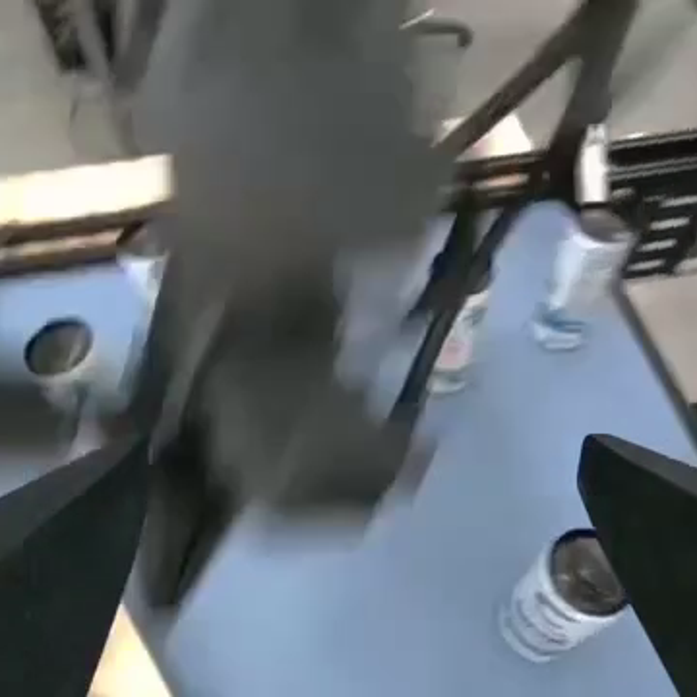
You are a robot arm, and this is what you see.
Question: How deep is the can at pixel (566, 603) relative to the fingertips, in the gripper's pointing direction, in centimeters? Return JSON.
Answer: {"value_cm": 22}

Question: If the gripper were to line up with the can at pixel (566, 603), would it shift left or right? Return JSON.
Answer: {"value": "right"}

